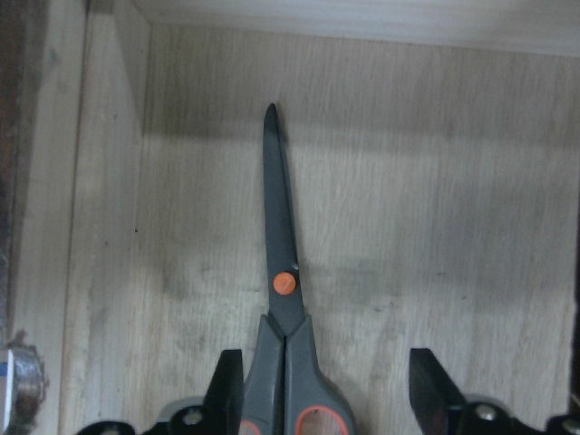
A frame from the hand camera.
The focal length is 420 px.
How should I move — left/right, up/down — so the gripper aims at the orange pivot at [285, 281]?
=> left by 0.016 m, up by 0.027 m
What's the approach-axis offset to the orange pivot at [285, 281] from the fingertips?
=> approximately 0.029 m
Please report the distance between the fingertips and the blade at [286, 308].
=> approximately 0.036 m
